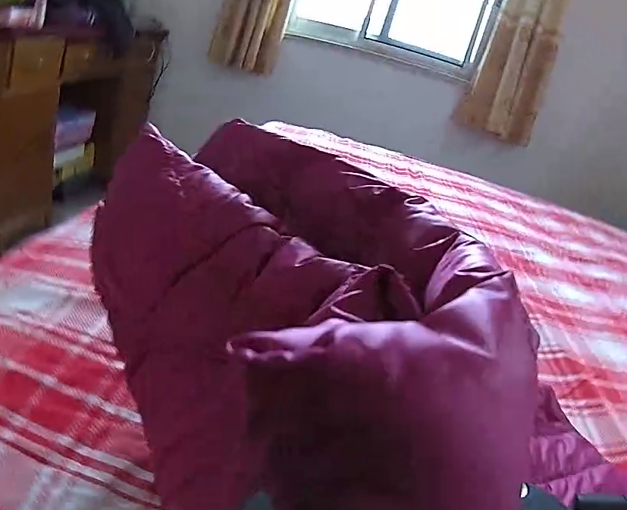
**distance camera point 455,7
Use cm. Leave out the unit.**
198.2

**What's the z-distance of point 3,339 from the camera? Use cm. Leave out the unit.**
29.9

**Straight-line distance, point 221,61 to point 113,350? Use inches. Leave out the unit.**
79.7

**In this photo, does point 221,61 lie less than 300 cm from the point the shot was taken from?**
Yes.

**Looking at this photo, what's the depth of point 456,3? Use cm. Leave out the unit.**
197.3

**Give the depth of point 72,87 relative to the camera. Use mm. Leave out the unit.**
1741

